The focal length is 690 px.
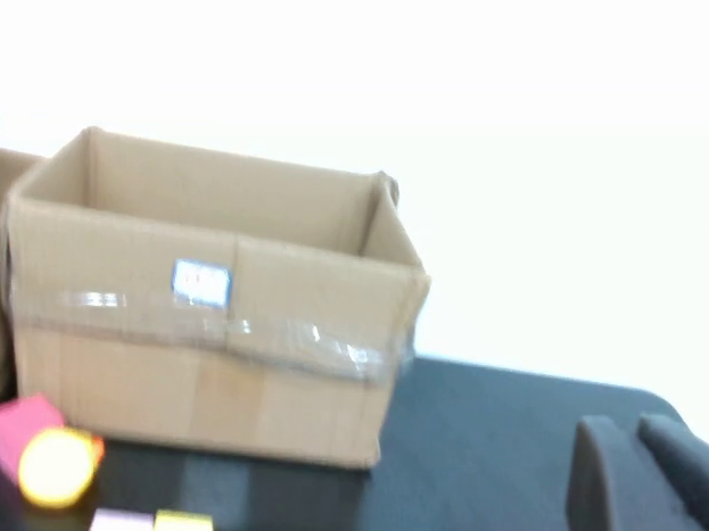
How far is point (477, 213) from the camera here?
2.262 feet

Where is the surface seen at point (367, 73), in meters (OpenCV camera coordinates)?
(0.011, -0.171, 0.619)

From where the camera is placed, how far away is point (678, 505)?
3.60 inches

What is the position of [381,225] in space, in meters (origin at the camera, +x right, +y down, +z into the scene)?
(0.024, -0.035, 0.609)

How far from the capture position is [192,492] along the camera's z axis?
1.705 ft

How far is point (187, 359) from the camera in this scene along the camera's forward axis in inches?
20.46

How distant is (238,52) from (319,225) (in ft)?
0.551

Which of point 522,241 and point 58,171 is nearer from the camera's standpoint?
point 58,171

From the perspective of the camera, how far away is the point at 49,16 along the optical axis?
0.591m

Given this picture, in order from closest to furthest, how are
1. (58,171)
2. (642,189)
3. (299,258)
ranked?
(299,258), (58,171), (642,189)

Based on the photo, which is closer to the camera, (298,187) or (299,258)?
(299,258)

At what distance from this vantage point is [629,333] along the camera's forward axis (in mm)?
766

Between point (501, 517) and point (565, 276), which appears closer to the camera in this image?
point (501, 517)

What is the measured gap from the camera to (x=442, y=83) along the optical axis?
626 millimetres

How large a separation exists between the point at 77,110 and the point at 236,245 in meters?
0.266

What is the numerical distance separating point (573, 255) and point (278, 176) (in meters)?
0.316

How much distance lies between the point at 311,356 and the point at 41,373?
0.206m

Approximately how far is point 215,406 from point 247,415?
26 millimetres

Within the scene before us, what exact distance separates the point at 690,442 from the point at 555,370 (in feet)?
2.326

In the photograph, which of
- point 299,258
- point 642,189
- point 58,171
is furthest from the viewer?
point 642,189

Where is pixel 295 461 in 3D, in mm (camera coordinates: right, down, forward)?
(-49, 163, 570)

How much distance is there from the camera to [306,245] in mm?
661

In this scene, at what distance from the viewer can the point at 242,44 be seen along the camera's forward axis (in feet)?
1.986
